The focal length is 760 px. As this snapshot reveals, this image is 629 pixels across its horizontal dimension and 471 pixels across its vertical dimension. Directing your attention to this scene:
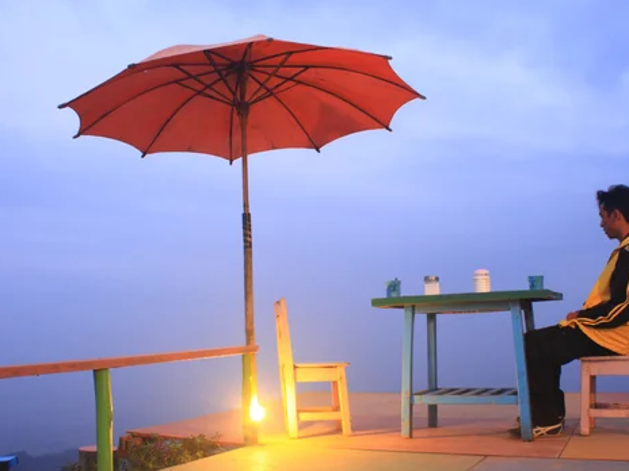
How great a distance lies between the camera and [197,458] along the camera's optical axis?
15.3 feet

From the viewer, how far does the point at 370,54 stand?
14.3 feet

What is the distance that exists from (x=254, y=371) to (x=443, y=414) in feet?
6.54

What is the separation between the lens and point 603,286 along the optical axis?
15.7 feet

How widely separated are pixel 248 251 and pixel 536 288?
1.83 m

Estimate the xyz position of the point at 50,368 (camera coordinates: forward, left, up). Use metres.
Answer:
(3.21, 1.10, -0.56)

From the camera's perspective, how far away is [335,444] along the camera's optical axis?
4.57m

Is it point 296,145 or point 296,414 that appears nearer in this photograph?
point 296,414

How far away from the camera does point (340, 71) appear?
519 centimetres

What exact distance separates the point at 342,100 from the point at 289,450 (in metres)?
2.58

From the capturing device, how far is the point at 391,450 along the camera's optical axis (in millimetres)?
4294

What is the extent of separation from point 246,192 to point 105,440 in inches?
73.5

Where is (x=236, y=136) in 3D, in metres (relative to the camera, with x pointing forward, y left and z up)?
(5.93, 0.60, 0.77)

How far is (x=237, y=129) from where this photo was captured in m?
5.91

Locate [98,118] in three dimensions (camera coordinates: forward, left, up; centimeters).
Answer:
(519, 146, 79)

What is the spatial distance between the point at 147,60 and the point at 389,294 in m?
2.09

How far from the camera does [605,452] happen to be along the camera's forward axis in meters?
3.97

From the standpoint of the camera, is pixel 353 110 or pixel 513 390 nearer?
pixel 513 390

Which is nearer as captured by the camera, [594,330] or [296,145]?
[594,330]

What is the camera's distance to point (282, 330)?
4.94 m

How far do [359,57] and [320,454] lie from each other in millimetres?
2322
